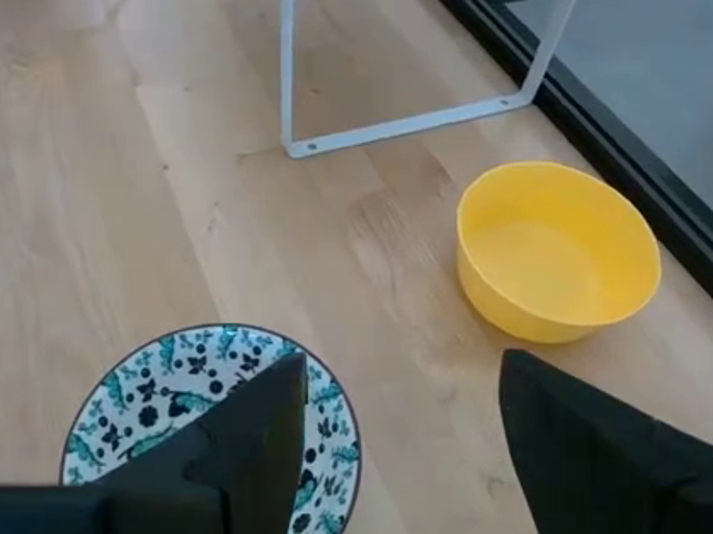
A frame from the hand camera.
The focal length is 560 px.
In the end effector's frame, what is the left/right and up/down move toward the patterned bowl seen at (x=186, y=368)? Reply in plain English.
To line the gripper up with the patterned bowl seen at (x=186, y=368) in its own frame, it should move 8.7cm left and 7.6cm down.
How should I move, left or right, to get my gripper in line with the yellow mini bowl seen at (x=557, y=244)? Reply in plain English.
For alignment with the yellow mini bowl seen at (x=557, y=244), the direction of travel is right.
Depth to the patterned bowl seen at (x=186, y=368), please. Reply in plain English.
The depth of the patterned bowl seen at (x=186, y=368) is 26.2cm.
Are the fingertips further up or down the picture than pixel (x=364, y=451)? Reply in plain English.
The fingertips are further up in the picture.
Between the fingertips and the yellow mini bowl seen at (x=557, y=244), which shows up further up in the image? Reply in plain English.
In the image, the yellow mini bowl seen at (x=557, y=244) appears further up.
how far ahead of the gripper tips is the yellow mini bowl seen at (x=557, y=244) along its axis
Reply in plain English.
Measured along the approach axis, the fingertips are short of the yellow mini bowl seen at (x=557, y=244) by 25.9cm.
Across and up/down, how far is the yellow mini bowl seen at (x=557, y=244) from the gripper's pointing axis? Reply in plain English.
In the tool frame, pointing the fingers straight at the yellow mini bowl seen at (x=557, y=244) calls for a shift of 13.0cm right and 5.1cm down.
